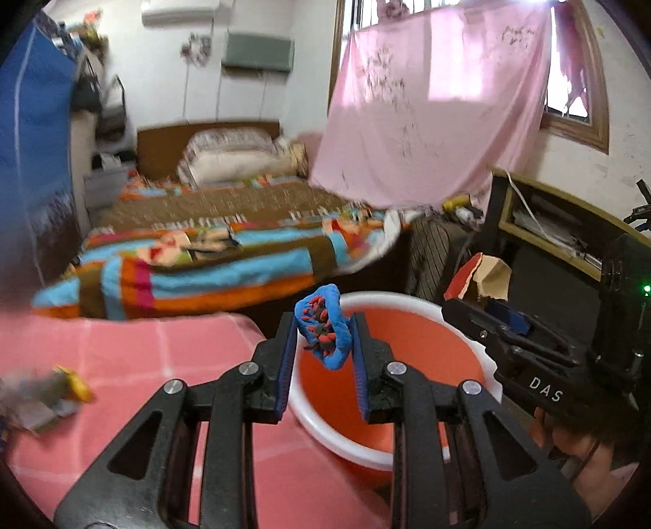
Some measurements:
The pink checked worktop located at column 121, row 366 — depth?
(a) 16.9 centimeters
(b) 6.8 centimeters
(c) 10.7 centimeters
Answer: (a)
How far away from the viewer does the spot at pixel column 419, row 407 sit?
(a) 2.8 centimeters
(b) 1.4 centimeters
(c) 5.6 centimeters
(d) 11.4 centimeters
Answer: (c)
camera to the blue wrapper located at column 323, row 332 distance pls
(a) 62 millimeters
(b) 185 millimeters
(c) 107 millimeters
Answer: (c)
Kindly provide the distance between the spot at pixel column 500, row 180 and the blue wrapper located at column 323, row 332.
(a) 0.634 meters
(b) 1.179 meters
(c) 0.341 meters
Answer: (a)
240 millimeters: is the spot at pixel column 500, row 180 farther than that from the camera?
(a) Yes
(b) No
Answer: (a)
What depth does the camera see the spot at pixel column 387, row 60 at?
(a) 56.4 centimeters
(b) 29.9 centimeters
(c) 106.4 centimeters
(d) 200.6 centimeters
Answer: (c)
